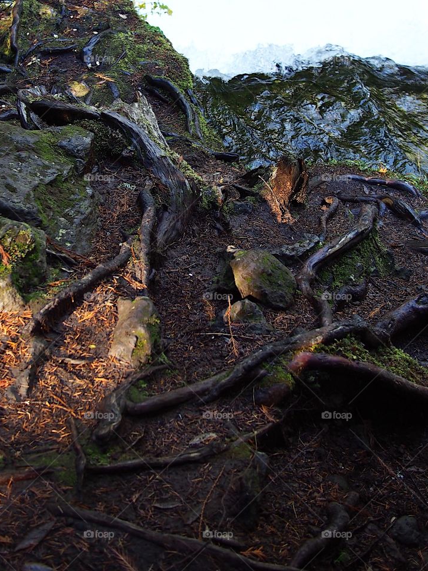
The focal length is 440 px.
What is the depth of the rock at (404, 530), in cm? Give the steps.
Edge pixels: (406, 515), (406, 545)
Physical size ≈ 25.7 cm
Size in pixels = 545 − 515 = 30 px
Distance = focal length × physical size / size in pixels = 440 × 25.7 / 30 = 376.9 cm
